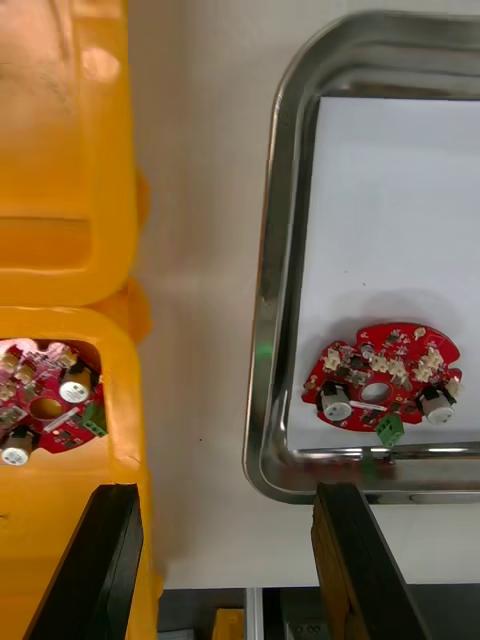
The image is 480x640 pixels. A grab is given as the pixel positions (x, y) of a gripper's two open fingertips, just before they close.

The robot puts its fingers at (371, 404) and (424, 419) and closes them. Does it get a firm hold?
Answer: No

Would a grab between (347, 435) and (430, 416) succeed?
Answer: No

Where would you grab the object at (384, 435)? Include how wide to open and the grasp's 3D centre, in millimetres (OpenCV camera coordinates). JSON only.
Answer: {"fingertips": [[368, 418], [407, 433]], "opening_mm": 32, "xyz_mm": [103, 75, 255]}

